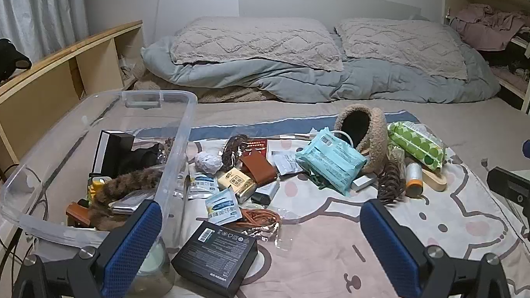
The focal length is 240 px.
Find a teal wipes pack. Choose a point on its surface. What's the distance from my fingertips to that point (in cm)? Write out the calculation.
Where the fingertips would meet: pixel (258, 196), depth ≈ 13.1 cm
Teal wipes pack: pixel (329, 161), depth ≈ 49.5 cm
Ahead = object depth - fingertip depth = 49.5 - 13.1 = 36.4 cm
Right of the fingertips ≈ 15.1 cm
Down from the fingertips ≈ 2.3 cm
Straight-line distance = √(ahead² + right² + down²) = √(36.4² + 15.1² + 2.3²) = 39.5 cm
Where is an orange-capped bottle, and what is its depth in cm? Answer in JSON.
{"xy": [412, 176], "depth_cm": 43.6}
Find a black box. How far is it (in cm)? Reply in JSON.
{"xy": [215, 257], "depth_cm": 31.0}
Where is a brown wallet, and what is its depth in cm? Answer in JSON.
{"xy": [259, 170], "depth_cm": 50.1}
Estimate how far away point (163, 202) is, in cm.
23.7
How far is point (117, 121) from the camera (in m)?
0.501
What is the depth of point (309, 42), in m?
0.861
